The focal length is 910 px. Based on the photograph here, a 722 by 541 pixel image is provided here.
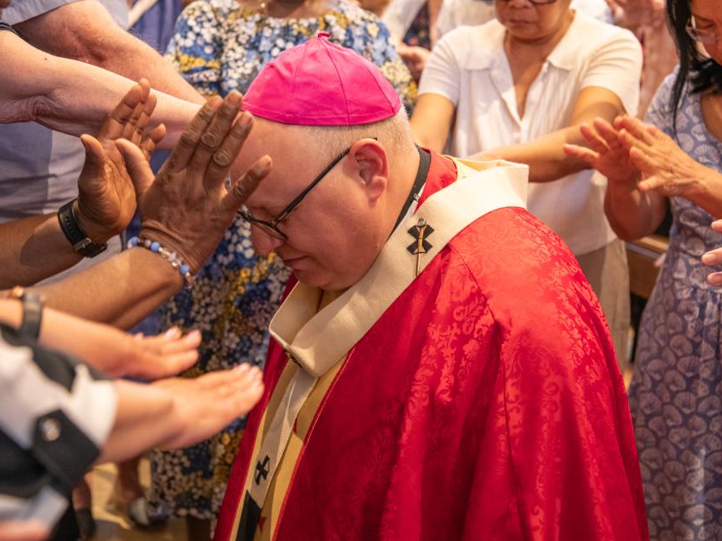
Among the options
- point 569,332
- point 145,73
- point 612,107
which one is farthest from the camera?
point 612,107

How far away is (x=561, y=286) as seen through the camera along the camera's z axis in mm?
1708

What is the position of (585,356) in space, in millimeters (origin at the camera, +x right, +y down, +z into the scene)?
(411, 158, 1652)

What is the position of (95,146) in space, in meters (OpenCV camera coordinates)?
(-0.52, -0.24, 1.79)

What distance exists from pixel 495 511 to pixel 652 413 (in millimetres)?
1122

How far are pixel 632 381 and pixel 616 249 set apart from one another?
536mm

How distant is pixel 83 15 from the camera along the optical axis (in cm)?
211

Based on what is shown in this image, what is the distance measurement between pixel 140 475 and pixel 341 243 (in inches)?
98.1

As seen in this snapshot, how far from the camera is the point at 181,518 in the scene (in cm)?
350

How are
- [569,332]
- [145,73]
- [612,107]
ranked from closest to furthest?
1. [569,332]
2. [145,73]
3. [612,107]

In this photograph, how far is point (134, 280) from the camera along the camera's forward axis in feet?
5.15

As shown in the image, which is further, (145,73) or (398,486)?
(145,73)

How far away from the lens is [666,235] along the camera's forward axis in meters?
4.10

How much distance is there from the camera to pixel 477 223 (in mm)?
1793

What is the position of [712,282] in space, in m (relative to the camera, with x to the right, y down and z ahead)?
(0.77, 0.03, 1.97)

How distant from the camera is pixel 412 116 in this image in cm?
301

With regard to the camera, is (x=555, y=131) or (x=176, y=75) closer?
(x=176, y=75)

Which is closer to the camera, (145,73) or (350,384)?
(350,384)

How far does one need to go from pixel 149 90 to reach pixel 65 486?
3.78 ft

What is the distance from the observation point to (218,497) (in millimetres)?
3189

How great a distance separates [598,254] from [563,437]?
4.79 ft

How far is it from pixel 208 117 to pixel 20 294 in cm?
51

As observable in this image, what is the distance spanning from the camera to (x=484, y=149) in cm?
290
